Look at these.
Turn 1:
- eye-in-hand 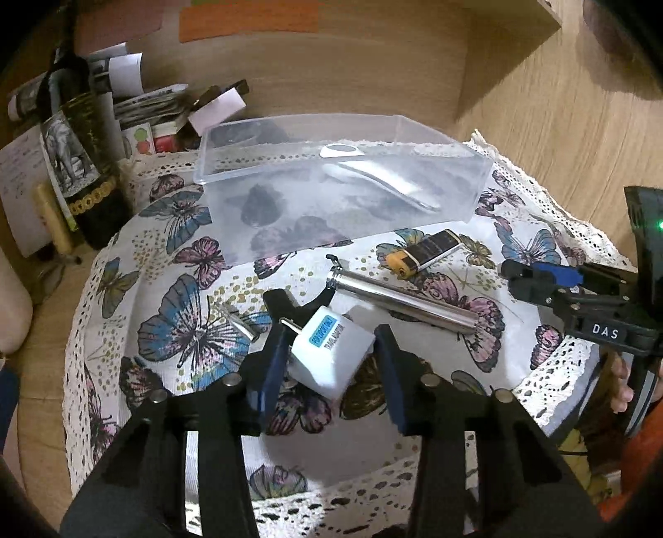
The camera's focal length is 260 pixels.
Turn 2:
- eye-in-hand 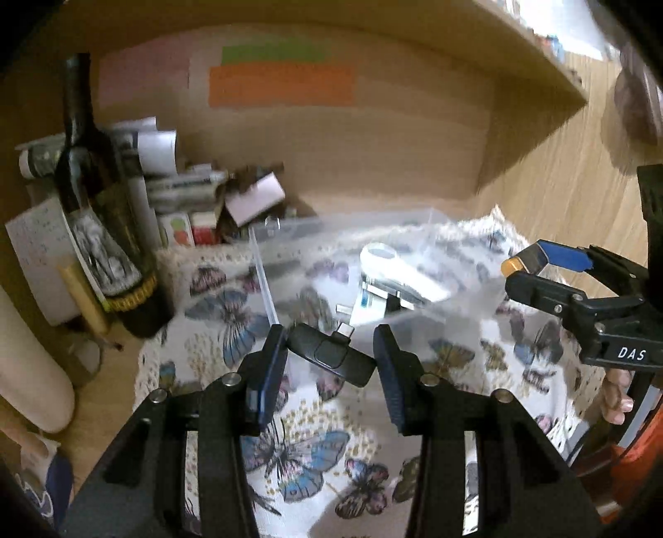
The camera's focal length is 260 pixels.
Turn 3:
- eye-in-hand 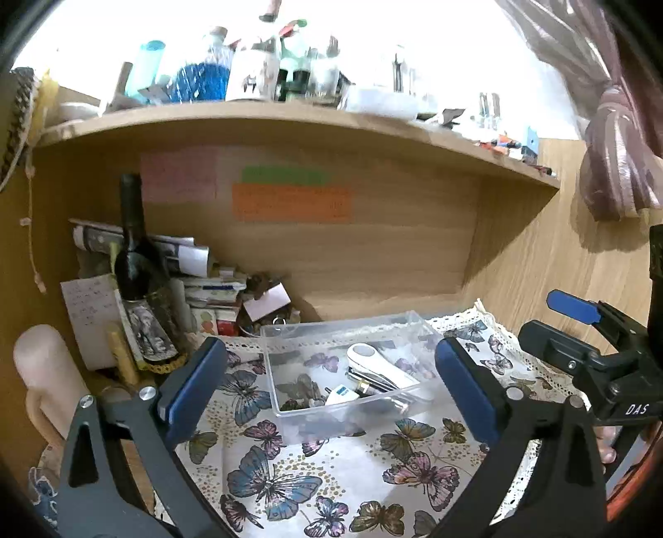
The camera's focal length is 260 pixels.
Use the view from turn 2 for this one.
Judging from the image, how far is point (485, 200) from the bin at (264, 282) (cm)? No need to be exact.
about 50 cm

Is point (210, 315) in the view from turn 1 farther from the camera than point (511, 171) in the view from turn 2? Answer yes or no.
no

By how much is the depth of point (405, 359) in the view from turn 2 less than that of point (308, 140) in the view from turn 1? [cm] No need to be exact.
21 cm

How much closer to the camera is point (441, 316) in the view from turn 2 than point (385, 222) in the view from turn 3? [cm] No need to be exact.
27 cm

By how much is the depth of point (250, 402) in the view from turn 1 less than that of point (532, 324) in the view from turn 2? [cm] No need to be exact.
20 cm

